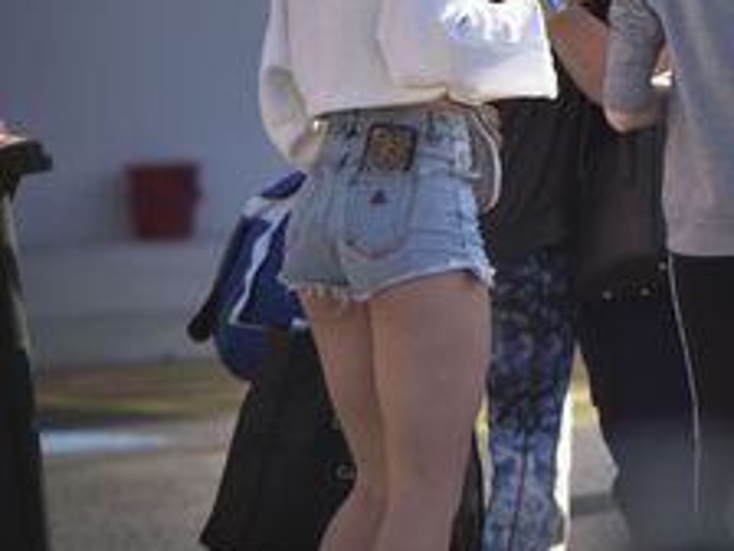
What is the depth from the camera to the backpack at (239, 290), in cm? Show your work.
Edges: (302, 175), (218, 357)
Actual size across the line of sight ≈ 36.9 cm
Size in pixels = √((302 − 218)² + (357 − 175)²) = 200 px
Focal length ≈ 6660 px
Depth = focal length × actual size ÷ size in pixels = 6660 × 36.9 ÷ 200 = 1228.8 cm
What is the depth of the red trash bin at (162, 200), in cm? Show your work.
Edges: (162, 160), (162, 240)
Actual size across the line of sight ≈ 30.2 cm
Size in pixels = 240 − 160 = 80 px
Depth = focal length × actual size ÷ size in pixels = 6660 × 30.2 ÷ 80 = 2514.2 cm
